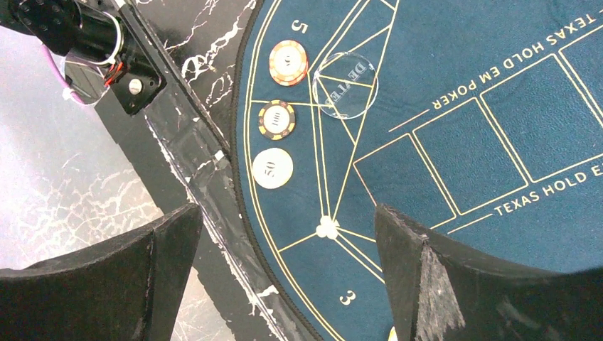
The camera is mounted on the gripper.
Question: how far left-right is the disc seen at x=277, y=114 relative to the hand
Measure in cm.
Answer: 1.5 cm left

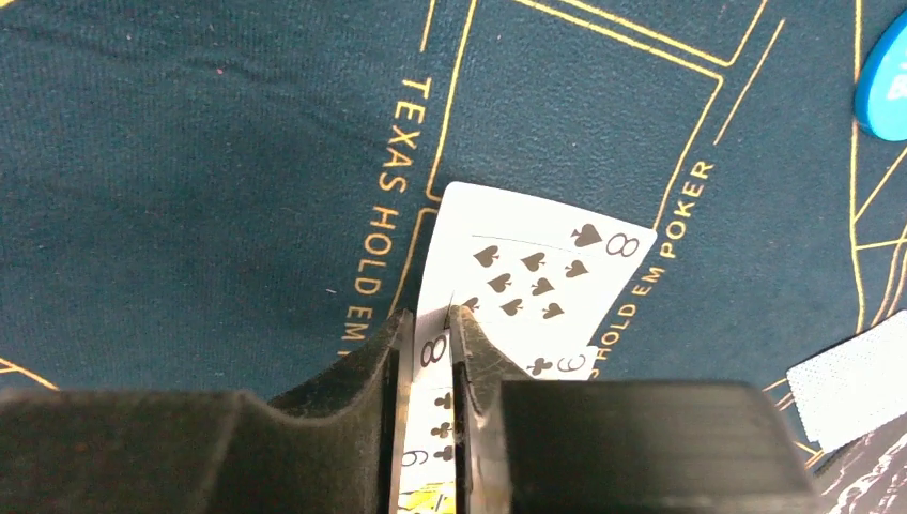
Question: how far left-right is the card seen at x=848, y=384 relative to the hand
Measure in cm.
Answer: 23.3 cm right

